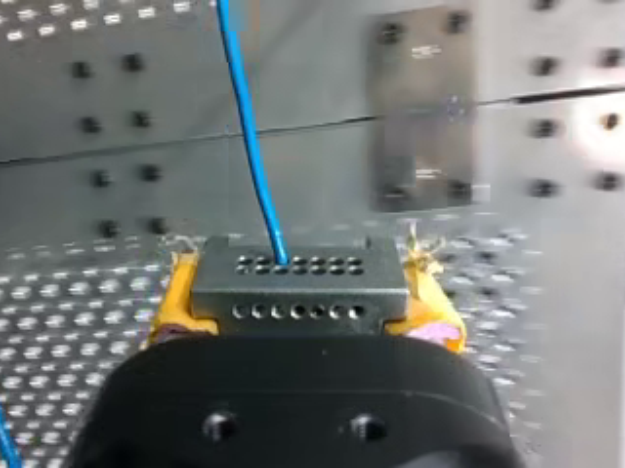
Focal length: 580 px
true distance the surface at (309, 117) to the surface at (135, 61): 0.103 meters
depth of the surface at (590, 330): 0.321 meters
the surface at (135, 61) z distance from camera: 0.325 meters
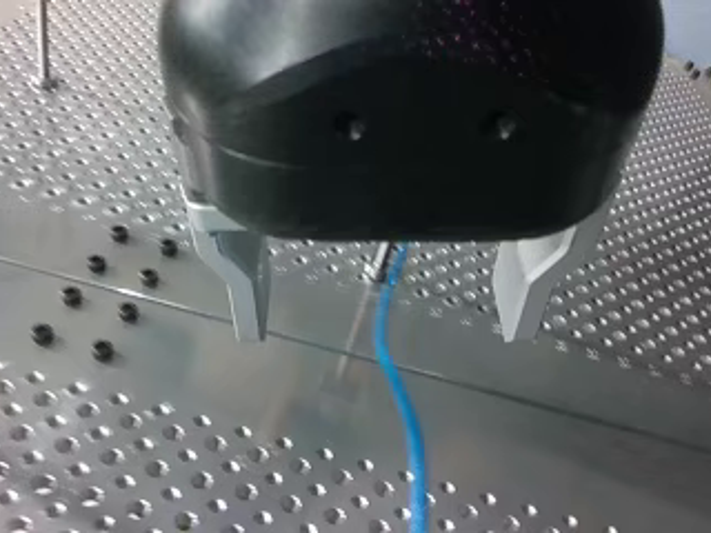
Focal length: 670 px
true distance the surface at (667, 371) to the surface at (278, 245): 0.256 meters
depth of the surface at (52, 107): 0.495 meters
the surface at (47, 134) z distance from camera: 0.467 meters
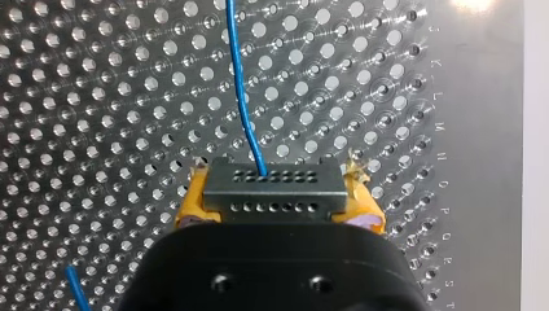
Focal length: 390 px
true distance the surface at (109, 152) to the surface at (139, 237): 0.072 meters
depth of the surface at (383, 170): 0.264 meters
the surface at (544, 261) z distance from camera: 0.279 meters
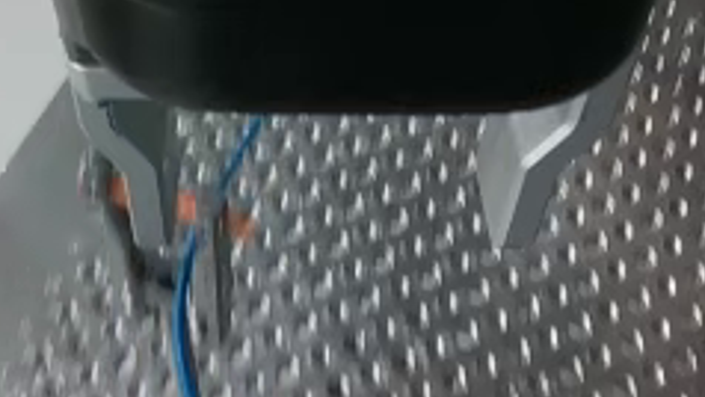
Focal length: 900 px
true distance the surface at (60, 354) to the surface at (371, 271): 0.130 meters
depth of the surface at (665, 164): 0.416 meters
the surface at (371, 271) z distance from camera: 0.377 meters
